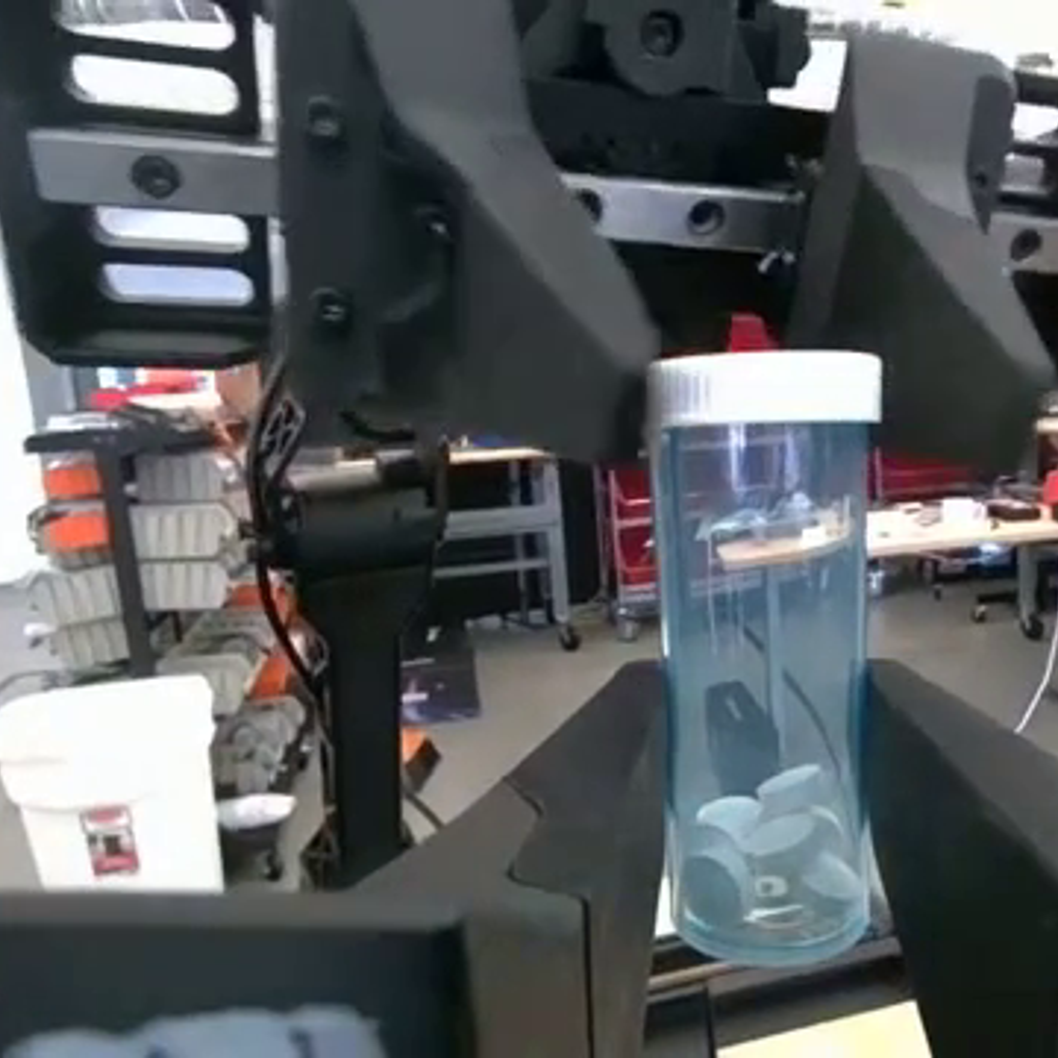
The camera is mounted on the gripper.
How long would the blue bottle at pixel (765, 677) be if I held it up to a ruler?
About 2.4 inches, I think.

Any idea how wide the blue bottle at pixel (765, 677) is?
I'd estimate 0.8 inches.

What is the depth value of the blue bottle at pixel (765, 677)?
3.8 inches, roughly.

